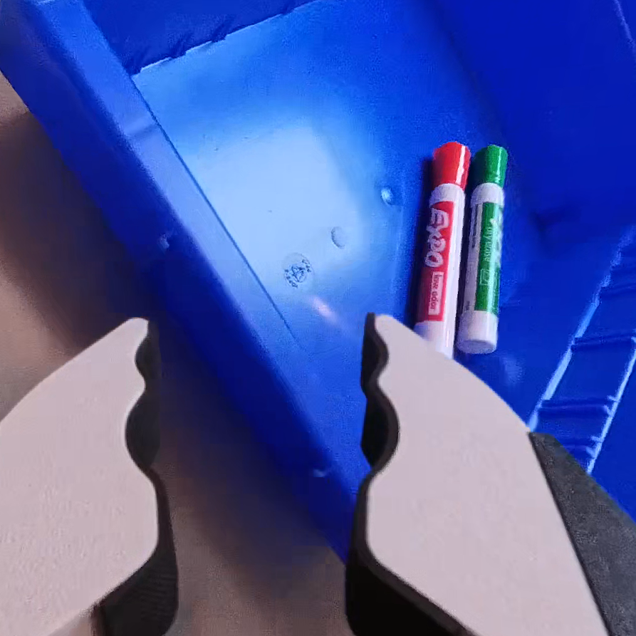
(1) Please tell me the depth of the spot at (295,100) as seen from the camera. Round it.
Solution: about 25 centimetres
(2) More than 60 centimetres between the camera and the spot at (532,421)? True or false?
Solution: false
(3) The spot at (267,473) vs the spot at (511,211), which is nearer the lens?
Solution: the spot at (267,473)
